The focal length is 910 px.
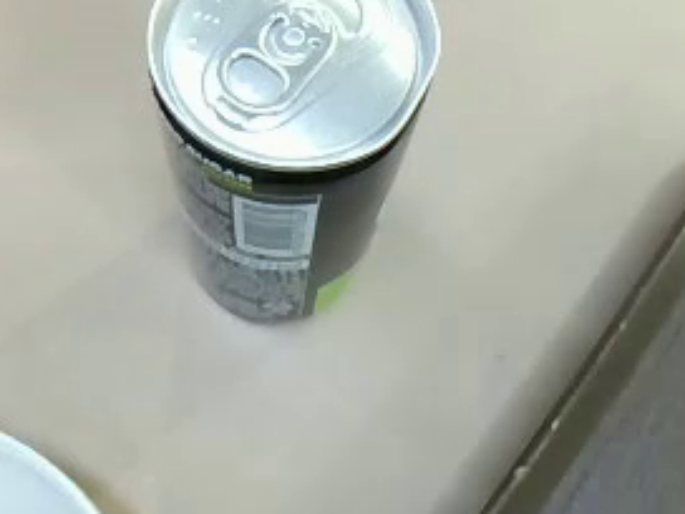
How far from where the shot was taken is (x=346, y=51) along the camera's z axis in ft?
0.514

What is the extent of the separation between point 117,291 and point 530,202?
12.6 centimetres

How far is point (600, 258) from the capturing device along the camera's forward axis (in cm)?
27.5

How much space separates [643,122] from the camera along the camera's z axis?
0.953 ft

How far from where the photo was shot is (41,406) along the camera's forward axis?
0.245m

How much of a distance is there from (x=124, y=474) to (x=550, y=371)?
126mm

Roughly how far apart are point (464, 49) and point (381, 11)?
0.451 feet

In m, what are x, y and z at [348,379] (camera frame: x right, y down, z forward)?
(0.002, 0.034, 0.256)

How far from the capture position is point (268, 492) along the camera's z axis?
0.244 m

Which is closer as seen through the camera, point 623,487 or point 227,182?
point 227,182

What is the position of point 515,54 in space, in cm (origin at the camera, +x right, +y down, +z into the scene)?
(5.6, -6.7, 29.2)

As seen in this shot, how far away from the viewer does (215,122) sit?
15.3cm

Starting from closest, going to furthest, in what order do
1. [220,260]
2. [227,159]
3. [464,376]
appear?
1. [227,159]
2. [220,260]
3. [464,376]

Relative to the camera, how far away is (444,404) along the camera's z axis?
256 millimetres

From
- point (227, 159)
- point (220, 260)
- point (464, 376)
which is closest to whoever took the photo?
point (227, 159)

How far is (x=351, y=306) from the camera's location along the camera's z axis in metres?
0.262

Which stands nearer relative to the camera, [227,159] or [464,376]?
[227,159]

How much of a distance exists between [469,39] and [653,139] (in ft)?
0.225

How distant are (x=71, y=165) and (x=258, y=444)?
0.329 feet

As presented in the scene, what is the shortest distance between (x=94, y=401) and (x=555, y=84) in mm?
174

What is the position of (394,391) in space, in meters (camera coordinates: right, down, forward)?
(0.015, 0.038, 0.256)

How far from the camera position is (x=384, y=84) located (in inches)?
6.13

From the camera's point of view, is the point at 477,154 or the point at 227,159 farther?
the point at 477,154
